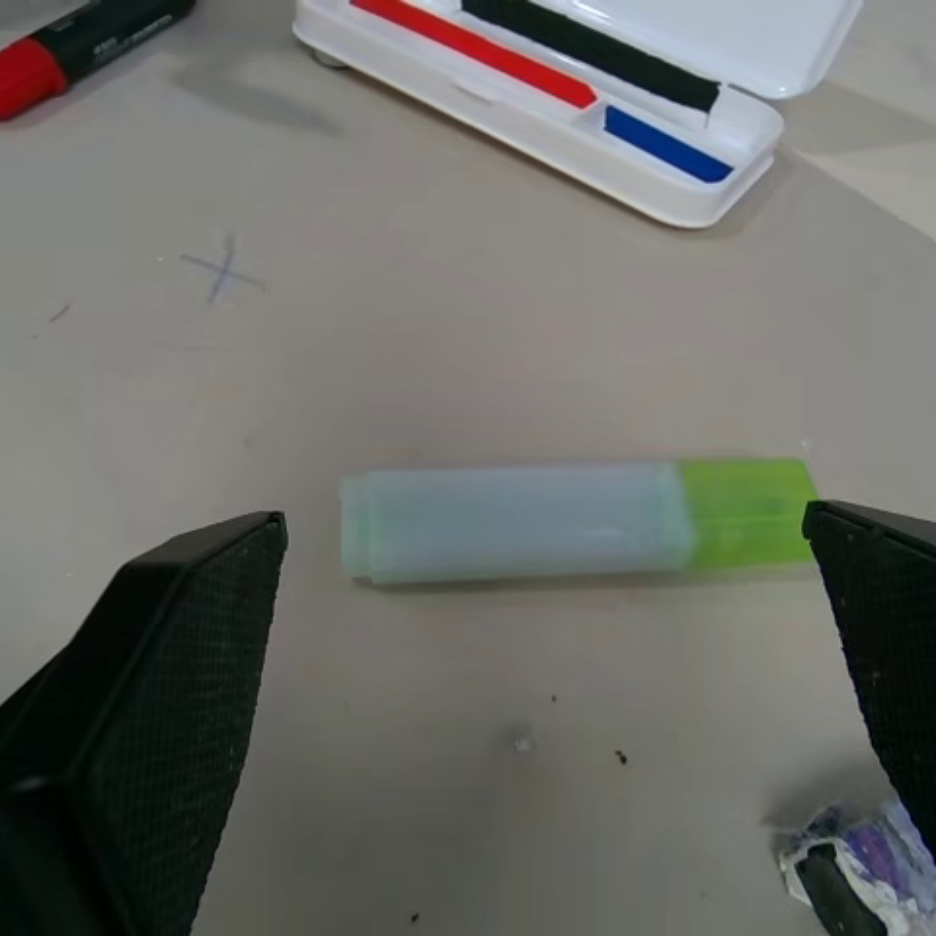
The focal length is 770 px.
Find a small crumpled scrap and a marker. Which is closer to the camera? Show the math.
Small crumpled scrap: pixel (858, 878), depth ≈ 12.5 cm
Marker: pixel (566, 521), depth ≈ 16.6 cm
Comparison: 12.5 < 16.6
Closer to the camera: small crumpled scrap
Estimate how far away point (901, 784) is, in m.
0.078
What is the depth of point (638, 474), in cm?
17.6
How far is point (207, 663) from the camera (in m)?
0.075
